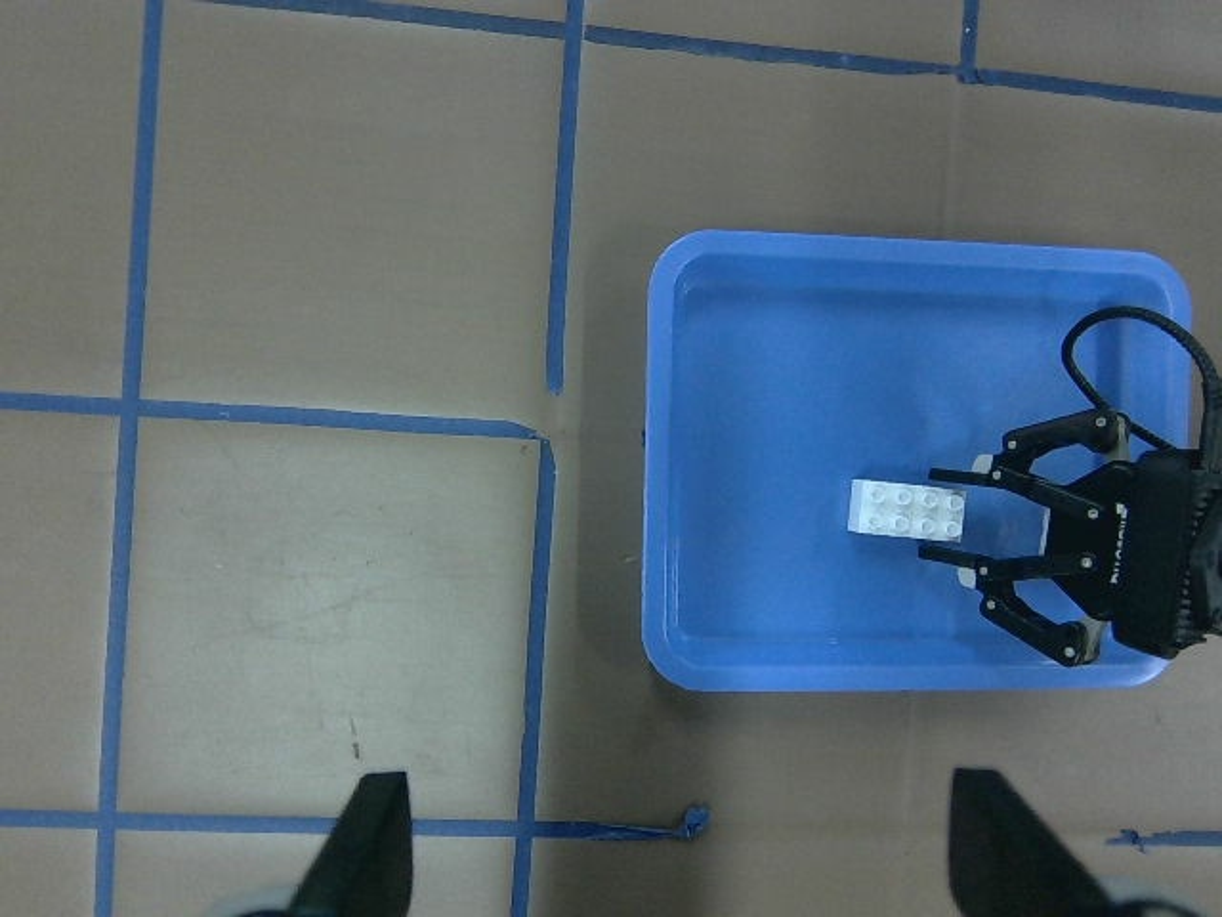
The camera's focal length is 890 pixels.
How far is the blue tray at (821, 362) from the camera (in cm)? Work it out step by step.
Actual size ≈ 26.5 cm
Opposite edges: (903, 687), (921, 241)
Size in pixels = sqrt((921 - 903)^2 + (687 - 241)^2) = 446 px
Distance from the camera = focal length * actual size / size in pixels = 890 * 26.5 / 446 = 52.9 cm
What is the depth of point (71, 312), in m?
0.505
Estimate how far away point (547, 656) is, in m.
0.534
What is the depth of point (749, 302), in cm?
54.2
